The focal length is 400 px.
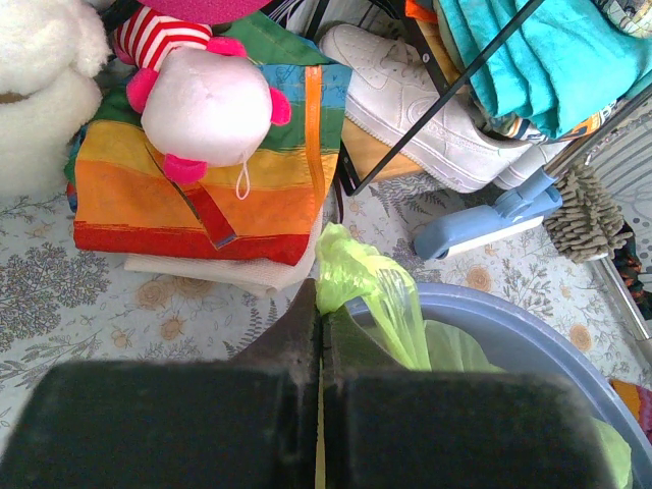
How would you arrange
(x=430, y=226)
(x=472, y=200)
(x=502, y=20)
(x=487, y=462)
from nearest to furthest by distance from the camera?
(x=487, y=462)
(x=502, y=20)
(x=430, y=226)
(x=472, y=200)

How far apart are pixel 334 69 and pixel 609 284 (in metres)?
0.540

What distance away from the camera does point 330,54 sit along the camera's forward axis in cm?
48.0

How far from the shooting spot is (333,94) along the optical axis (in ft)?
1.507

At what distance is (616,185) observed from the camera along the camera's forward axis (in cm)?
68.1

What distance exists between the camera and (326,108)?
462mm

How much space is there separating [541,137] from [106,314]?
0.436 meters

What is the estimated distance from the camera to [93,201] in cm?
34.7

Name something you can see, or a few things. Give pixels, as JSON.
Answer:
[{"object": "white shoe", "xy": [428, 97]}]

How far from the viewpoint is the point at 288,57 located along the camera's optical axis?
44.2 cm

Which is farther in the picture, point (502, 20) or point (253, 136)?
point (253, 136)

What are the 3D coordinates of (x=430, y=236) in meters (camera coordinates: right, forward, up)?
(0.129, 0.488, 0.017)

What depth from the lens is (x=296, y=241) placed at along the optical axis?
1.312 feet

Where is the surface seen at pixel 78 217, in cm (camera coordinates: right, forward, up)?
(-21.9, 34.9, 2.9)

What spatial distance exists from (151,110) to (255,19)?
0.513ft

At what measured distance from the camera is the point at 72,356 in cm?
35.2

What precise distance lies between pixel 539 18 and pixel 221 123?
0.274m

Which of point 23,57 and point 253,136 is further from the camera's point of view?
point 253,136
